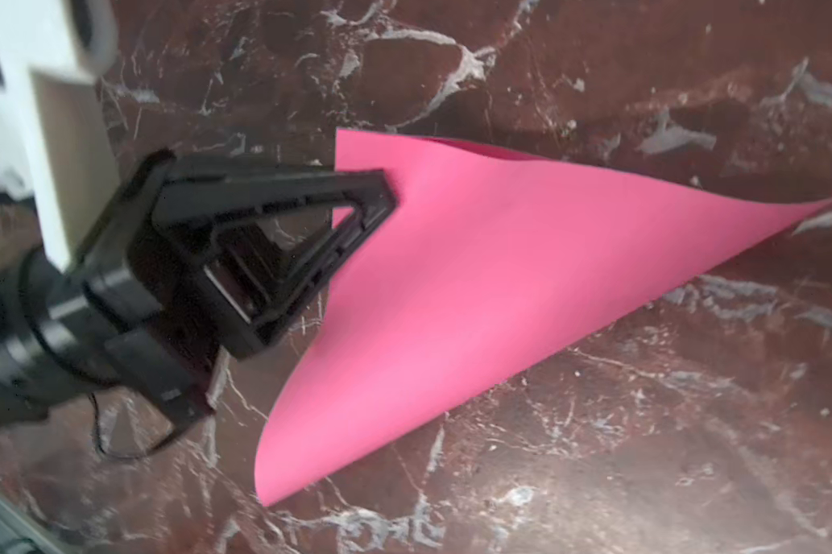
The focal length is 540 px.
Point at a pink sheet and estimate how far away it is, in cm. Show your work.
Pixel: (520, 250)
Edge pixels: (428, 139), (546, 357)
Size in the image = √((546 - 428)² + (357 - 139)²) = 248 px
Physical size ≈ 8.7 cm
Distance from the camera = focal length · physical size / size in the image = 540 · 8.7 / 248 = 18.9 cm
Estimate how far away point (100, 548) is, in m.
0.426
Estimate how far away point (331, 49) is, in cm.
27.5
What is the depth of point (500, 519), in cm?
23.2
